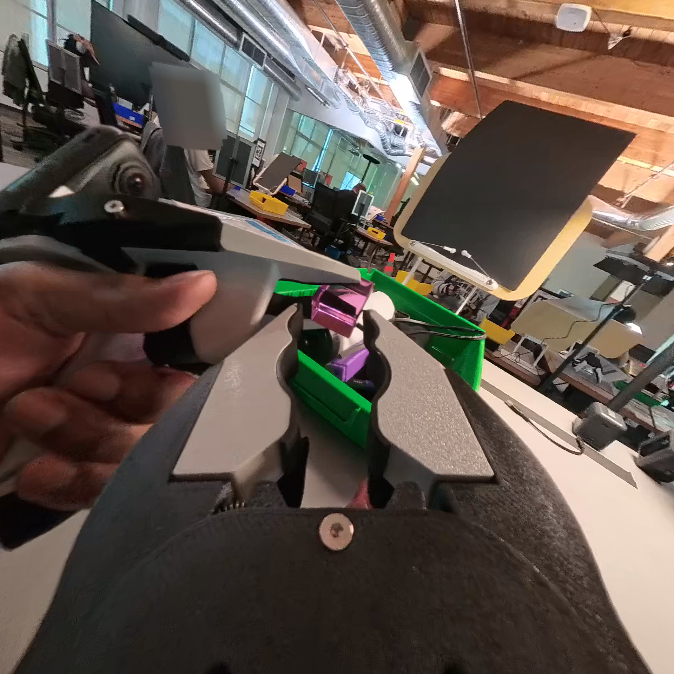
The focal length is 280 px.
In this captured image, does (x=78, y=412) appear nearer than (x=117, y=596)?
No

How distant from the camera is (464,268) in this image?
1.989 ft

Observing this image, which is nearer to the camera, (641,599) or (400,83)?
(641,599)

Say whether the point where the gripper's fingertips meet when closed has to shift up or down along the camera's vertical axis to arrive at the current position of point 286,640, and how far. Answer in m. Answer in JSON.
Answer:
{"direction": "down", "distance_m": 0.057}

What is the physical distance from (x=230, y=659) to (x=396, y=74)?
5.060 metres

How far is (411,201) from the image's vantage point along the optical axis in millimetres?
675

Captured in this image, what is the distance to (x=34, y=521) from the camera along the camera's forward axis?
0.335ft

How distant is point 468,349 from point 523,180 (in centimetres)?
43.3

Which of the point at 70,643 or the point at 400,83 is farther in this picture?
the point at 400,83

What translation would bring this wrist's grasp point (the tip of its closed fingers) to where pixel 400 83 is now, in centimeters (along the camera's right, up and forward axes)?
(86.2, 342.3, 368.5)

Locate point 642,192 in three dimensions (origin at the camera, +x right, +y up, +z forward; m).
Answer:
(4.941, 2.344, 4.578)

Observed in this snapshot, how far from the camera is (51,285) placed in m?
0.097

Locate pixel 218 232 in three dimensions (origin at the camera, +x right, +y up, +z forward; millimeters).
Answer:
(-48, 42, 115)

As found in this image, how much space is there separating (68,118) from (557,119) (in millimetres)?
4369

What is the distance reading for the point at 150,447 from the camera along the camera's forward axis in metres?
0.068

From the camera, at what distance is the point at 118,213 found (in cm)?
10.6

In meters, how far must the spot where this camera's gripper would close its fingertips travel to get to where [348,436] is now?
0.154

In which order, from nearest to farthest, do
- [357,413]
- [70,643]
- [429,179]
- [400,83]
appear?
[70,643] → [357,413] → [429,179] → [400,83]

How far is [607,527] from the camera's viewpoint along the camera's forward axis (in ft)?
1.046

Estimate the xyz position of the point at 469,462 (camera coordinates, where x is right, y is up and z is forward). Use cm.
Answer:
(3.2, -3.0, 6.7)

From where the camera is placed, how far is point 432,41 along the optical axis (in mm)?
3879

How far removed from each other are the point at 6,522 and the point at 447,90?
6747 mm

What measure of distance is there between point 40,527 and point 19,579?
45 mm

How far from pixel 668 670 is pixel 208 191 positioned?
2.689m

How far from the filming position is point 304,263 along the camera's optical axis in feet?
0.410

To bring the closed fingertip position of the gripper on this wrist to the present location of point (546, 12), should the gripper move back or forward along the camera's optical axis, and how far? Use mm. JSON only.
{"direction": "forward", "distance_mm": 2337}

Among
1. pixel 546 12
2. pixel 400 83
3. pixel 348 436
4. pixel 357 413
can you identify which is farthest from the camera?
pixel 400 83
